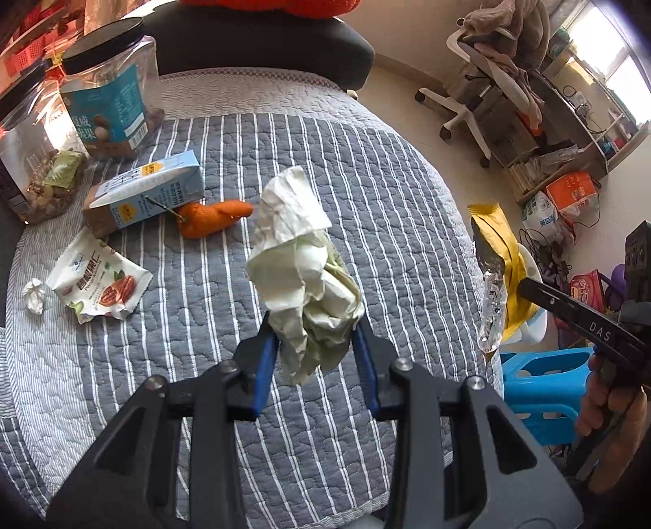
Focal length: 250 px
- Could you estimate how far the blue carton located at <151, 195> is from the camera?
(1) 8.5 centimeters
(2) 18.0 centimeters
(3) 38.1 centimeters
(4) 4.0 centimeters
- (2) 18.0 centimeters
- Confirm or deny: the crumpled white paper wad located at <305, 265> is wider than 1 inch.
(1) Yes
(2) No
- (1) Yes
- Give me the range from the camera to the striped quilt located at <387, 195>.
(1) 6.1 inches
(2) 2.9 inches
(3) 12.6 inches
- (3) 12.6 inches
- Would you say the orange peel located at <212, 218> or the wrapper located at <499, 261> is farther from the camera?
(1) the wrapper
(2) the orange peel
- (2) the orange peel
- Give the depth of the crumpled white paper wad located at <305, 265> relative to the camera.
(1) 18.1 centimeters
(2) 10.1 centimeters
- (2) 10.1 centimeters
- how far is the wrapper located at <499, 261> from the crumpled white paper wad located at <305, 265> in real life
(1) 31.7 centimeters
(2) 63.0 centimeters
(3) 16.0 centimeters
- (3) 16.0 centimeters
